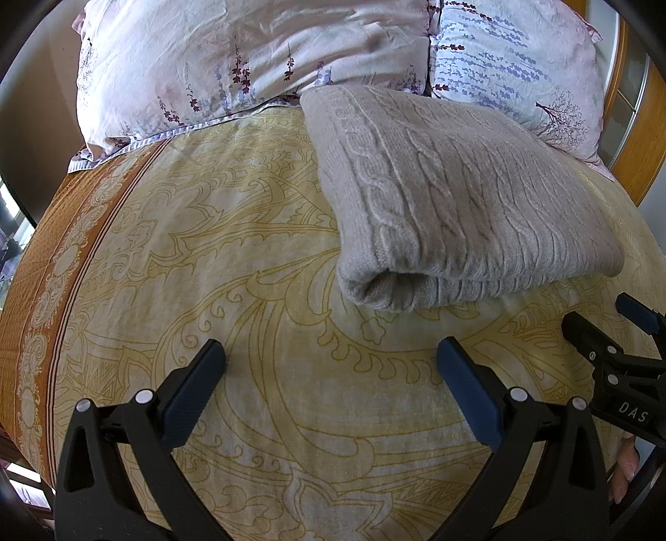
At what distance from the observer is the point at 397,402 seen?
9.8 cm

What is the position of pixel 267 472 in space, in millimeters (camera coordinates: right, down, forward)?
(-27, 85, 80)

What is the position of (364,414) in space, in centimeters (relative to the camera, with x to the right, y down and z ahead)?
(1.4, 6.1, 9.6)

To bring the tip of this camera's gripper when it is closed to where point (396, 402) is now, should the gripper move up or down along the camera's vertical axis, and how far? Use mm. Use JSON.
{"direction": "down", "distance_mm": 22}

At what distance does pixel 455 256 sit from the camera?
8.9 cm

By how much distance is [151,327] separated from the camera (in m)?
0.12

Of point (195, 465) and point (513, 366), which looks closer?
point (195, 465)

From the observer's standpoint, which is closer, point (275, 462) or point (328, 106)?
point (275, 462)

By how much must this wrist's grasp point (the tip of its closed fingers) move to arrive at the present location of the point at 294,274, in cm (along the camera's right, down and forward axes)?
(-2.0, -3.3, 0.6)

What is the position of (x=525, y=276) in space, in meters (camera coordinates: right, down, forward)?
(0.105, 0.003, 0.110)

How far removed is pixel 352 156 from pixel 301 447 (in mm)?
126

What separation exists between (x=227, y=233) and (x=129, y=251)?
0.281 ft

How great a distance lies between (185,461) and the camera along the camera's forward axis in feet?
0.26

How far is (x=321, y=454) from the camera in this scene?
86mm

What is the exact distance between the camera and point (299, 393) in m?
0.10

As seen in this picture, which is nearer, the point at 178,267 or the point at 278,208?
the point at 178,267

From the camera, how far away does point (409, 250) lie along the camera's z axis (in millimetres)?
80

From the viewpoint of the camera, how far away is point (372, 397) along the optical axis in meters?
0.10

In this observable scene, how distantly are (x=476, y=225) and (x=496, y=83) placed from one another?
28.9 centimetres

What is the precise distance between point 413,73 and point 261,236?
0.28 metres

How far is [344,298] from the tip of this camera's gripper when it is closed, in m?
0.02

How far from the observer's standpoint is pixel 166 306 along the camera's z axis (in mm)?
123

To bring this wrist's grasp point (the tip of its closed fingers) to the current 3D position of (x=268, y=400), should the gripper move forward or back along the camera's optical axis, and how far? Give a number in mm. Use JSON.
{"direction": "back", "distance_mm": 31}

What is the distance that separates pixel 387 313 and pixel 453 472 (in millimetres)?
86

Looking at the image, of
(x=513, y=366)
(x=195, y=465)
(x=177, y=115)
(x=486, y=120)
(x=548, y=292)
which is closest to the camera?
(x=195, y=465)

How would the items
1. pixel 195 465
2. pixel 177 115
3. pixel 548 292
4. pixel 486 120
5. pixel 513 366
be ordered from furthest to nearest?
pixel 177 115 → pixel 486 120 → pixel 548 292 → pixel 513 366 → pixel 195 465

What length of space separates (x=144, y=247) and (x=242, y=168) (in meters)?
0.10
